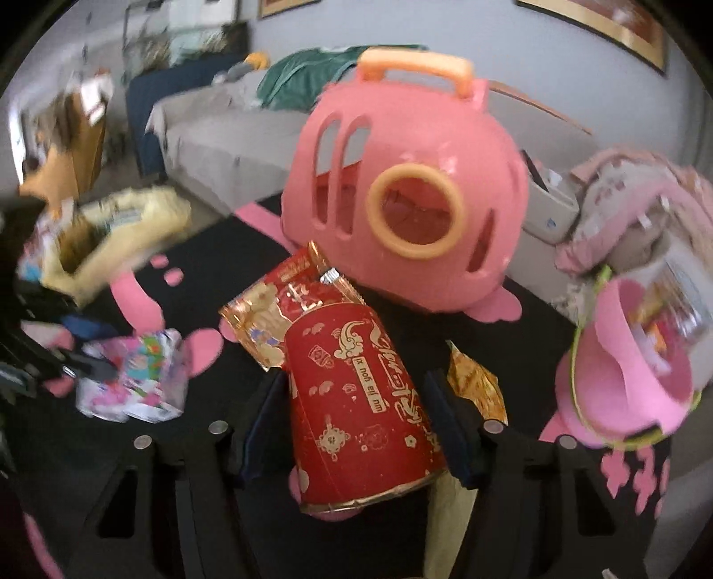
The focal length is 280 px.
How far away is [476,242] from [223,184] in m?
1.04

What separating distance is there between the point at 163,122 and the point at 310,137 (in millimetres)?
1803

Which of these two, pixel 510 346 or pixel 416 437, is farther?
pixel 510 346

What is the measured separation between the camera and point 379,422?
0.293 feet

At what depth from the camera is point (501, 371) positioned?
0.18m

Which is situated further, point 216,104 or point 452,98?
point 216,104

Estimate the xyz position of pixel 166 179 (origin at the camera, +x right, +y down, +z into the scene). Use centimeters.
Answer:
(-127.3, -82.9, 139.1)

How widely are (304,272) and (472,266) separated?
116 millimetres

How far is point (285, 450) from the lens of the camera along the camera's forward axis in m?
0.14

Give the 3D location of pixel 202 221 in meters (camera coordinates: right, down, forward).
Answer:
(-0.748, -0.399, 1.156)

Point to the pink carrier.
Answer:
(401, 201)

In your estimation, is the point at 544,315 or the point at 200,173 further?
the point at 200,173

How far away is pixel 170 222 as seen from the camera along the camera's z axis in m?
0.27

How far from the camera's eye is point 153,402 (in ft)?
0.43

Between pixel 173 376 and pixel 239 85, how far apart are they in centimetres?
208.1

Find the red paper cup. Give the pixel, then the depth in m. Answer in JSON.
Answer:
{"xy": [357, 401], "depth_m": 0.095}

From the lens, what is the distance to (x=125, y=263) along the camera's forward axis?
8.28 inches

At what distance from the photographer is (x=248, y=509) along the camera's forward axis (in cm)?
10.9

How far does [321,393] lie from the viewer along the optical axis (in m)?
0.10
